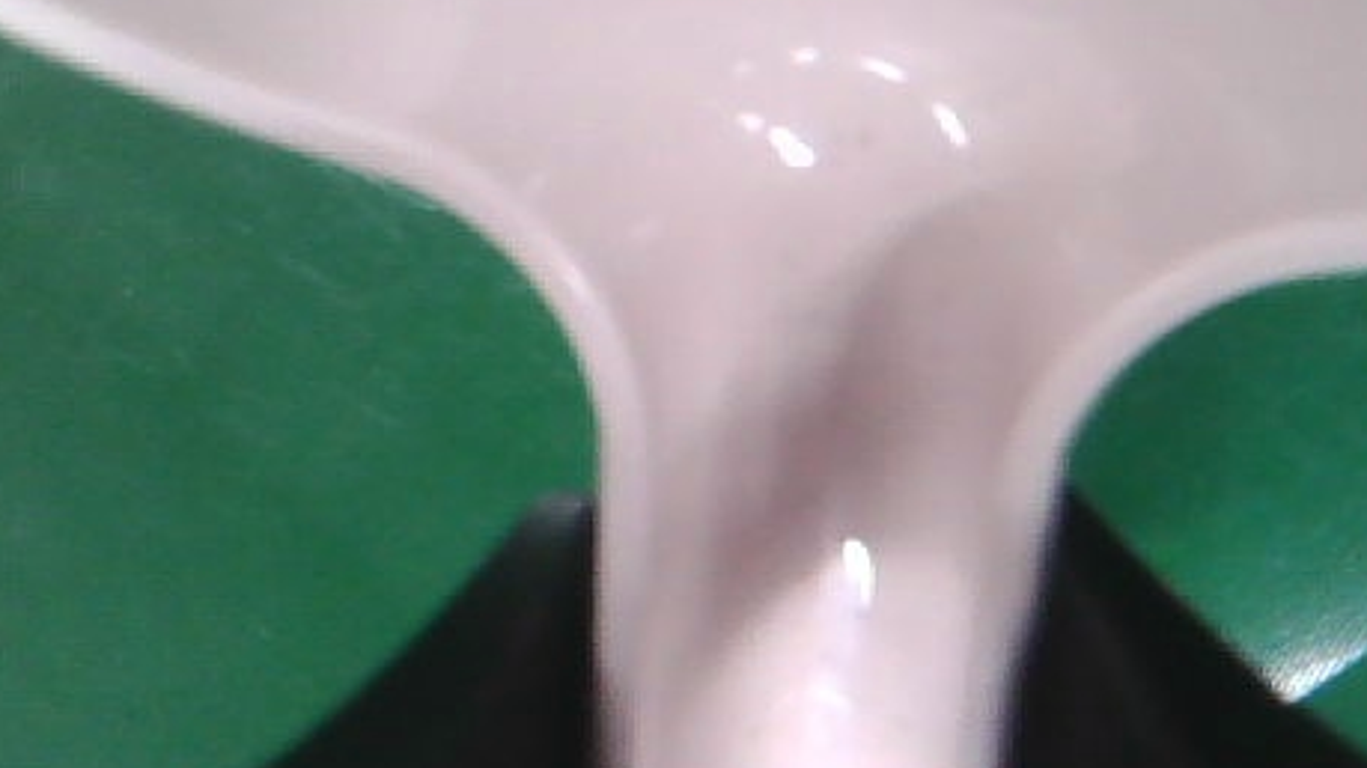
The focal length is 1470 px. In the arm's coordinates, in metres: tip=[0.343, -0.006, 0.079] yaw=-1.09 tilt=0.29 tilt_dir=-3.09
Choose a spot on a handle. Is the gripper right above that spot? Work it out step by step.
Handle: at (808, 674)
Where the gripper would land: (797, 586)
Offset right in the picture ≈ 0.002 m
Offset up in the picture ≈ 0.007 m, ignoring height (the point only appears below the landing spot because of the viewpoint)
Picture right, in the arm's axes = (cos(yaw), sin(yaw)) = (cos(-1.09), sin(-1.09)) = (0.462, -0.887)
Picture up, in the arm's axes = (-sin(yaw), cos(yaw)) = (0.887, 0.462)
Move = offset right · picture right + offset up · picture up = 0.002 · (0.462, -0.887) + 0.007 · (0.887, 0.462) = (0.007, 0.001) m
Target = tip + move = (0.343, -0.006) + (0.007, 0.001) = (0.350, -0.005) m
Distance to move = √(0.007² + 0.001²) = 0.007 m
Lined up (within 0.02 m)? 0.007 < 0.02, so yes
